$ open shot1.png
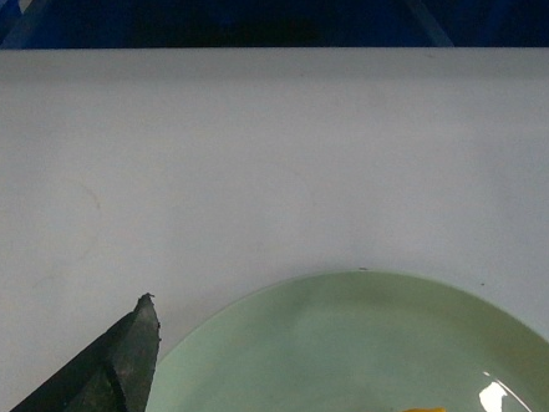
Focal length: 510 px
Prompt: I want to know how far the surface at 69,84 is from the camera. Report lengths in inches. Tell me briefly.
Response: The depth of the surface at 69,84 is 11.5 in.

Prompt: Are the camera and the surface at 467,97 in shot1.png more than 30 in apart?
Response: No

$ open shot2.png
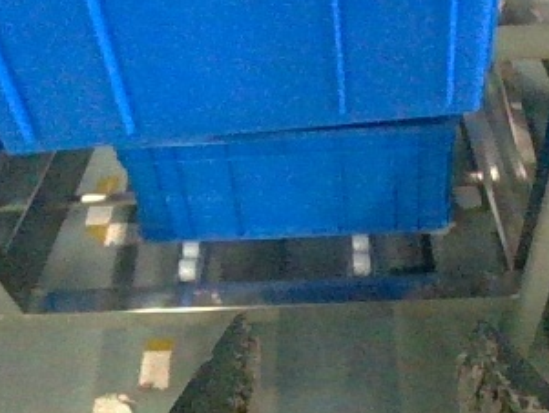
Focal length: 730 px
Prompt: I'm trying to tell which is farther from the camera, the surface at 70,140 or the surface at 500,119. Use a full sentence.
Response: In terms of distance to the camera, between the surface at 70,140 and the surface at 500,119 the larger belongs to the surface at 500,119.

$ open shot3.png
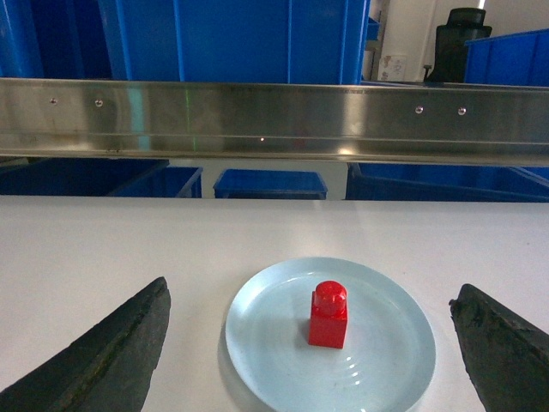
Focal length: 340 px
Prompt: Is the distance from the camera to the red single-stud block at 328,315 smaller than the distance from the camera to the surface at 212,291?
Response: Yes

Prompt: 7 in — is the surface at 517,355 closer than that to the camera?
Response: Yes

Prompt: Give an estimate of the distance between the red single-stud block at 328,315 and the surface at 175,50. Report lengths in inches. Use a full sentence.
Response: The real-world distance between the red single-stud block at 328,315 and the surface at 175,50 is approximately 13.8 in.

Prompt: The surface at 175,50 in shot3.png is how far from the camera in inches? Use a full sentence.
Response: The estimated depth of the surface at 175,50 in shot3.png from the camera is 16.2 in.

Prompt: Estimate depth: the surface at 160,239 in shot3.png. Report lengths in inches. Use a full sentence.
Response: The depth at the surface at 160,239 in shot3.png is 17.7 in.

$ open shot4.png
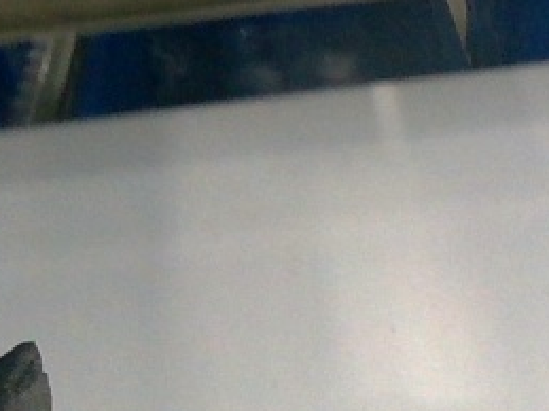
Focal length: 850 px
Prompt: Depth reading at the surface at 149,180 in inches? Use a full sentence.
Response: The surface at 149,180 appears at a camera distance of 14.2 in.

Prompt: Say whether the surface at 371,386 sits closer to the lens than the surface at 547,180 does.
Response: Yes

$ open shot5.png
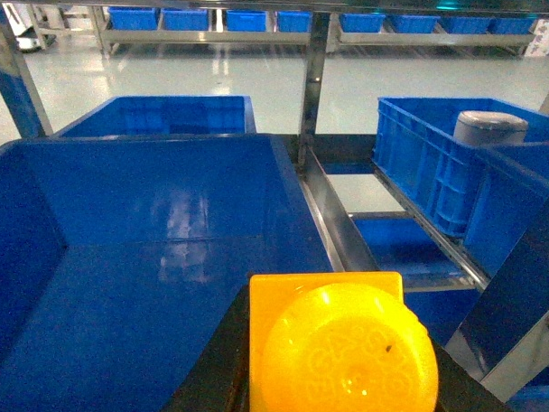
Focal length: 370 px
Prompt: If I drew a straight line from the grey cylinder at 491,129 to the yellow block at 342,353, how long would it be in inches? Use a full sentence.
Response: The distance of the grey cylinder at 491,129 from the yellow block at 342,353 is about 34.6 in.

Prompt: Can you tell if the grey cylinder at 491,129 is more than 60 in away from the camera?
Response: No

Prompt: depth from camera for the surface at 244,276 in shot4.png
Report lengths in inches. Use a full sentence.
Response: The surface at 244,276 in shot4.png appears at a camera distance of 12.8 in.

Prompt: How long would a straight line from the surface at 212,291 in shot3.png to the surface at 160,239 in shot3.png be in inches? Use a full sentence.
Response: A straight line from the surface at 212,291 in shot3.png to the surface at 160,239 in shot3.png would be 4.9 in long.

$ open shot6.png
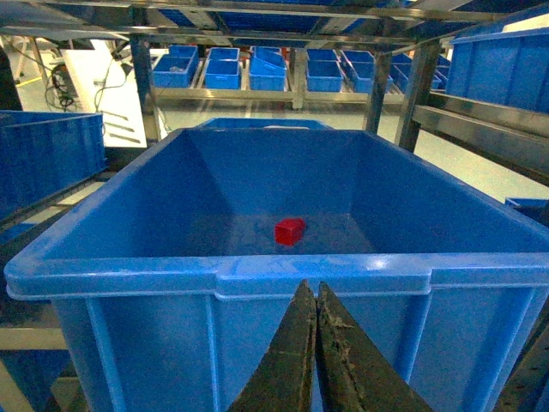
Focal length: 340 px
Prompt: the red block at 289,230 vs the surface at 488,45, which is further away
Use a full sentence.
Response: Seen from the camera, of the red block at 289,230 and the surface at 488,45 the further one is the surface at 488,45.

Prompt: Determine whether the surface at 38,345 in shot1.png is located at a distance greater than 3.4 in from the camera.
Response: Yes

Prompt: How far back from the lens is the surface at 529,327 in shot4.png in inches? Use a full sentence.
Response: The depth at the surface at 529,327 in shot4.png is 11.7 in.

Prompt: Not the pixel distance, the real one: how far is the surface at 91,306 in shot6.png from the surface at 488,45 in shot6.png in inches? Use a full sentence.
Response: A string stretched from the surface at 91,306 in shot6.png to the surface at 488,45 in shot6.png would measure 40.9 in.

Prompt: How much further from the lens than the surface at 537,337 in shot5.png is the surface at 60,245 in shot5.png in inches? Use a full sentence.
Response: The front-to-back separation from the surface at 537,337 in shot5.png back to the surface at 60,245 in shot5.png is 13.0 in.

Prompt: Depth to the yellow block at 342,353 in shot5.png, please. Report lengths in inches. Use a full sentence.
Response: The estimated depth of the yellow block at 342,353 in shot5.png from the camera is 2.4 in.

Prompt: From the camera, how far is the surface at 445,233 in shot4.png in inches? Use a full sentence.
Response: Measured from the camera, the surface at 445,233 in shot4.png is 12.9 in away.

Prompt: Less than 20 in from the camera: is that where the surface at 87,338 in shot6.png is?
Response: Yes

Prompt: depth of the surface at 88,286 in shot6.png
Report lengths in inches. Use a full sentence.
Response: The depth at the surface at 88,286 in shot6.png is 7.2 in.

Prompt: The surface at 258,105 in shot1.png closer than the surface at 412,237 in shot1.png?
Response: No

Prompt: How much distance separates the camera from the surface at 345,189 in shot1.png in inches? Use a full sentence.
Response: The surface at 345,189 in shot1.png sits 9.6 in from the camera.

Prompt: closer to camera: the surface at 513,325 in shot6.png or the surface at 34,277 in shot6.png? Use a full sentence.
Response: Between the surface at 513,325 in shot6.png and the surface at 34,277 in shot6.png, the one more in the foreground is the surface at 34,277 in shot6.png.

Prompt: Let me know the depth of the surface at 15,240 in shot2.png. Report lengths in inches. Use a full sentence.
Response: The surface at 15,240 in shot2.png has a depth from the camera of 38.6 in.

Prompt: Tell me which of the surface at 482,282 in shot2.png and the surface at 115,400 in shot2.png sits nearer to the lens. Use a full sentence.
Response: For the surface at 482,282 in shot2.png versus the surface at 115,400 in shot2.png, closer to the camera is the surface at 482,282 in shot2.png.

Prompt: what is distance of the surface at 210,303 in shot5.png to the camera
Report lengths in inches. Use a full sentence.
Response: The range from the camera to the surface at 210,303 in shot5.png is 18.4 in.

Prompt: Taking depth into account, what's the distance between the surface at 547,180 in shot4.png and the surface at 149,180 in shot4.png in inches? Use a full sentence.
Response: The actual distance between the surface at 547,180 in shot4.png and the surface at 149,180 in shot4.png is close to 6.5 in.

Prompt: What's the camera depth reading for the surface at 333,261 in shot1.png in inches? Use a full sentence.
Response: Seen from the camera, the surface at 333,261 in shot1.png lies at a depth of 8.6 in.

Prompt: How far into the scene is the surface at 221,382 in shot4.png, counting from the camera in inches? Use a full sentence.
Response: The depth at the surface at 221,382 in shot4.png is 11.8 in.

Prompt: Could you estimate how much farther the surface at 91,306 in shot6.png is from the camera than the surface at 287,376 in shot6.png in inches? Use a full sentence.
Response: The depth gap between the surface at 287,376 in shot6.png and the farther surface at 91,306 in shot6.png is 5.0 in.

